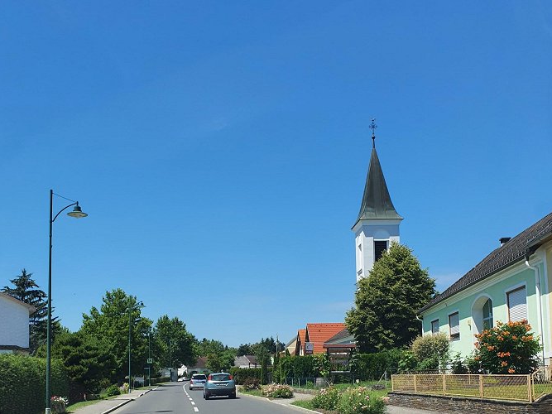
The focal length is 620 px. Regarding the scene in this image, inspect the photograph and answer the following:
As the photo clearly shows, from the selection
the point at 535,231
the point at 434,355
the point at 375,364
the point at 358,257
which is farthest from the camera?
the point at 358,257

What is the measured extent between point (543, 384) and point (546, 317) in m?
4.22

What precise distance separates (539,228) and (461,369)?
19.3ft

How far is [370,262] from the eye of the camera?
56.9 m

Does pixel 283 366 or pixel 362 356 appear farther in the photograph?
pixel 283 366

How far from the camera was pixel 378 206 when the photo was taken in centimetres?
5902

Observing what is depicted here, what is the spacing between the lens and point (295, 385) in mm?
44471

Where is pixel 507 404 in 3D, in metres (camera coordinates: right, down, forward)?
(5.42, 4.62, 14.41)

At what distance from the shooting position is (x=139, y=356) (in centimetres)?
7190

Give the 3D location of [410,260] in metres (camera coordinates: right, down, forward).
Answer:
(9.75, 3.86, 44.52)

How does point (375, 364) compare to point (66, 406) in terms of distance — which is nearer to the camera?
point (66, 406)

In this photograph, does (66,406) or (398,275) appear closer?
(66,406)

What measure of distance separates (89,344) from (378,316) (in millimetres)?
19183

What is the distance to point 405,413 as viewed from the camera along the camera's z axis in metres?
18.7

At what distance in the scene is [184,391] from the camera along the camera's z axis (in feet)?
183

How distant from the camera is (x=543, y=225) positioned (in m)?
22.6

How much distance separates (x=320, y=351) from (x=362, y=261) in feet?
59.1

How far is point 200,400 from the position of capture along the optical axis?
36678mm

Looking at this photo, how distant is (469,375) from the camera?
16948 millimetres

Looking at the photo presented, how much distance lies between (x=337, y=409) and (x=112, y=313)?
193ft

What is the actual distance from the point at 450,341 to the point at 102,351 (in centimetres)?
2074

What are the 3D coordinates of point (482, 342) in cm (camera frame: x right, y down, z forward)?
(627, 410, 1865)

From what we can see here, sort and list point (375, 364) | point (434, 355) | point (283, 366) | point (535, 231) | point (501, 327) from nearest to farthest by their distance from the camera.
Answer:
point (501, 327), point (535, 231), point (434, 355), point (375, 364), point (283, 366)
